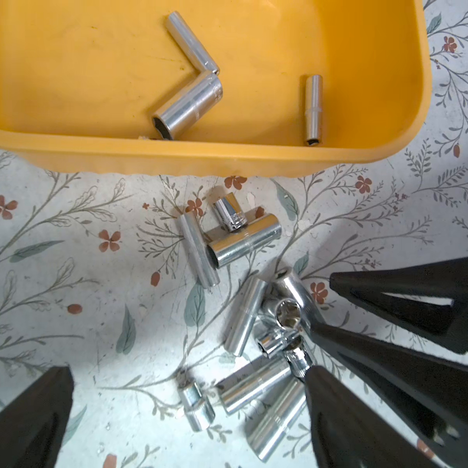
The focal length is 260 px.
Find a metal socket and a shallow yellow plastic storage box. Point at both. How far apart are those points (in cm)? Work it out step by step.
Metal socket: pixel (200, 94), depth ≈ 16.7 cm
Shallow yellow plastic storage box: pixel (49, 78), depth ≈ 16.2 cm
Offset across the image ≈ 9.3 cm
Depth offset = 16.7 - 16.2 = 0.5 cm
Distance = √(offset across the image² + depth offset²) = √(9.3² + 0.5²) = 9.3 cm
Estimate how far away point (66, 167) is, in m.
0.142
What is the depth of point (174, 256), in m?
0.168
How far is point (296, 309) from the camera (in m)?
0.168
